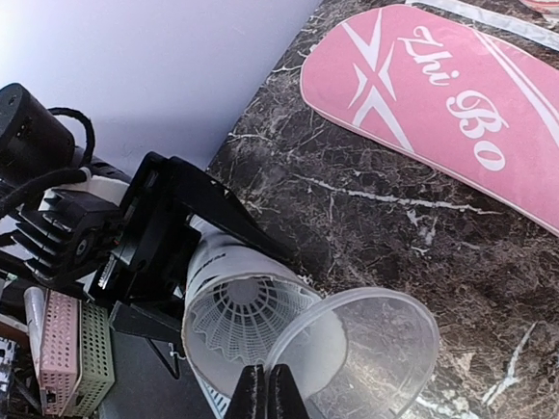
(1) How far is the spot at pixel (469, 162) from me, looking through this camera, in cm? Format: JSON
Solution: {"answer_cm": 26.7}
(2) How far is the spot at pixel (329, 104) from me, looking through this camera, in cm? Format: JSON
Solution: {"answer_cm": 45.0}
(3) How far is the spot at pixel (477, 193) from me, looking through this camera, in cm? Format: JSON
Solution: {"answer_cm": 26.2}
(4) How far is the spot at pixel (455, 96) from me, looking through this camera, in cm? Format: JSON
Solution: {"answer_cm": 30.7}
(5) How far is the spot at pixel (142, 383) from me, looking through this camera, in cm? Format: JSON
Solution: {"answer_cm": 50.7}
